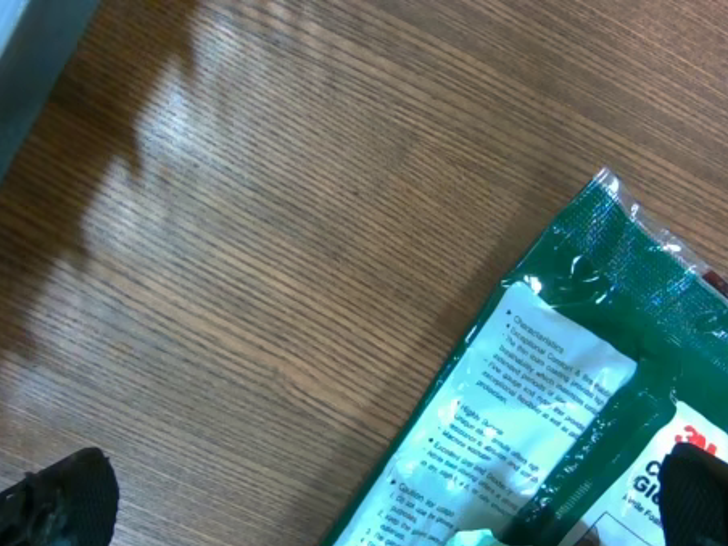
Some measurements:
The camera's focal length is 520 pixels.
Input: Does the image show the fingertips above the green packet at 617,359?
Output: no
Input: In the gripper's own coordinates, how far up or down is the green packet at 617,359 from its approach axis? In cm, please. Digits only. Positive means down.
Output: 2.7
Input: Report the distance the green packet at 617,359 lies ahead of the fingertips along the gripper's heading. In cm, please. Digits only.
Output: 7.9
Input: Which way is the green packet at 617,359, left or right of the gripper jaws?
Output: right
